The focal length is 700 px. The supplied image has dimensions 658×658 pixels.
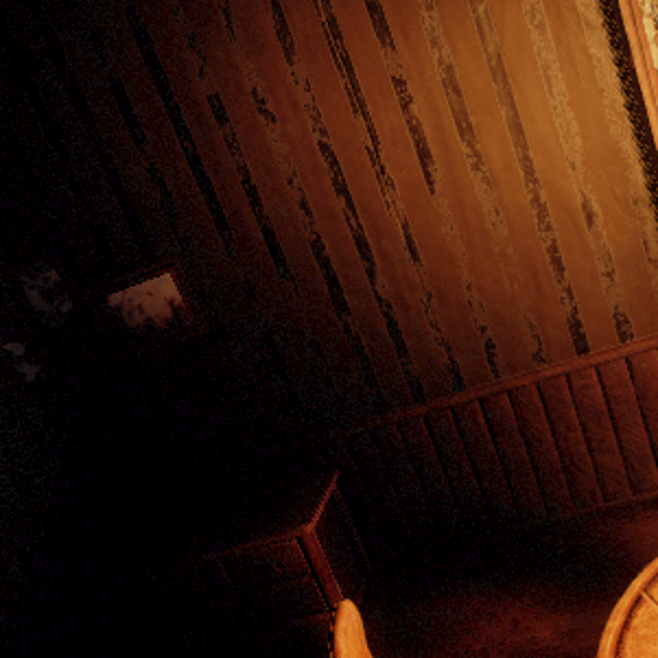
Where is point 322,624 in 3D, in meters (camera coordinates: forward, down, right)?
(3.39, 1.46, -0.02)

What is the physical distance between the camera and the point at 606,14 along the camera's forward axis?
3067 mm

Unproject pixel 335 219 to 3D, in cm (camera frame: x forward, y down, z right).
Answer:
(359, -55, 5)

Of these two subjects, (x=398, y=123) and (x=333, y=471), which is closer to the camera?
(x=398, y=123)

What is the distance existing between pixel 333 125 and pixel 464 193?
72 cm

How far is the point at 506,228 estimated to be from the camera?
3.40 metres

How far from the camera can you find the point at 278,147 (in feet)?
11.7

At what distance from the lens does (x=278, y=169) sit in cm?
360

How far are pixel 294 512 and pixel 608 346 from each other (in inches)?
70.4

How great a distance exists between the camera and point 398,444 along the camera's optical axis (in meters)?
3.79

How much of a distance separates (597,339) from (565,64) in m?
1.31

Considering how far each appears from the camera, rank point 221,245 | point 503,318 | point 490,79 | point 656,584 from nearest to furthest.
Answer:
point 656,584 < point 490,79 < point 503,318 < point 221,245

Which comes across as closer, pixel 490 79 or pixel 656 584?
pixel 656 584

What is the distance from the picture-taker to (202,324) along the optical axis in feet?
12.8

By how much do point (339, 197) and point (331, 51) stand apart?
67cm

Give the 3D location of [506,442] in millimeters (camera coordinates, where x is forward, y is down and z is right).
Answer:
(3637, 610, 960)

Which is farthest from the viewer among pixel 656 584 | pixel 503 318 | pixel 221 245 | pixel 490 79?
pixel 221 245

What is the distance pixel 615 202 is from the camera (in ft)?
10.7

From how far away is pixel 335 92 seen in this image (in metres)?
3.44

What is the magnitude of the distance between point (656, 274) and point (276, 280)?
192 cm

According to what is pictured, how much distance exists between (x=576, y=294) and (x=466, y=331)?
58cm

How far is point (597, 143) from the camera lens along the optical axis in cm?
320

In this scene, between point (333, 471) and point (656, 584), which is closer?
point (656, 584)
